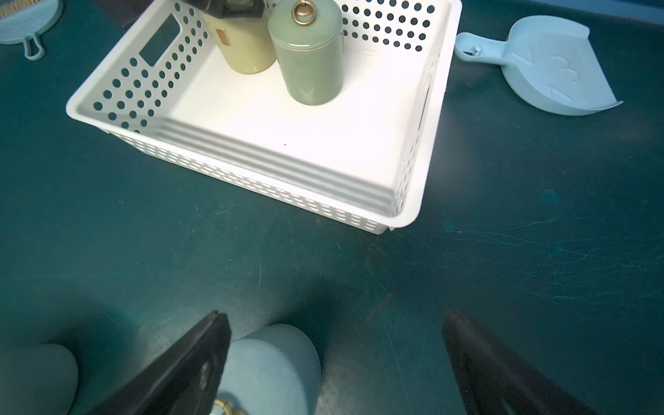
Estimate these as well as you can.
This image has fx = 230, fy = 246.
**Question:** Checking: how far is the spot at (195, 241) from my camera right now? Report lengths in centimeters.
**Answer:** 26.1 cm.

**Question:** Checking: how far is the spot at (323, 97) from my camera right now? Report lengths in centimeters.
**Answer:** 30.4 cm.

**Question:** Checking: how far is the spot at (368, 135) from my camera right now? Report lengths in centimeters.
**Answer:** 30.0 cm.

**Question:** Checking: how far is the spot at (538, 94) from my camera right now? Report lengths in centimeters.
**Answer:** 29.0 cm.

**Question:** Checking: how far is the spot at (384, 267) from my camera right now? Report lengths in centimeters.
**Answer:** 24.7 cm.

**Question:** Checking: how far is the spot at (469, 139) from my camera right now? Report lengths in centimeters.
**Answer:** 29.5 cm.

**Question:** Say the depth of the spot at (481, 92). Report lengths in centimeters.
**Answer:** 31.9 cm.

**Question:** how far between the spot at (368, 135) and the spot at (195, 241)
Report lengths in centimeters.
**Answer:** 23.7 cm.

